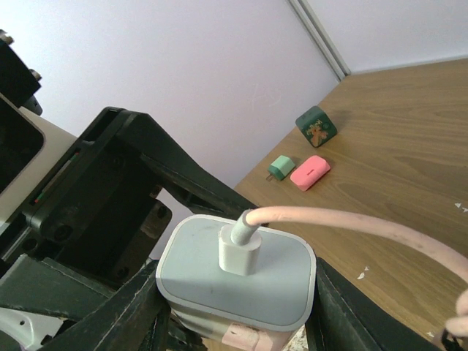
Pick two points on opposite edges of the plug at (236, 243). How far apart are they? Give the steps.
True size ≈ 1.1 cm
Edge pixels: (219, 243), (260, 243)
Size in pixels = 260 - 219 = 41 px
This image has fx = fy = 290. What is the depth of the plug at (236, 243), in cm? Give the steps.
Distance = focal length * true size / size in pixels = 290 * 1.1 / 41 = 7.8 cm
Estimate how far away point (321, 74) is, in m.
0.76
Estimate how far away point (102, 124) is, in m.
0.15
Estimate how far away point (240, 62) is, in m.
0.69
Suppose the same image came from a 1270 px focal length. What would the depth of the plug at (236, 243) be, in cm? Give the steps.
Distance = focal length * true size / size in pixels = 1270 * 1.1 / 41 = 34.1 cm
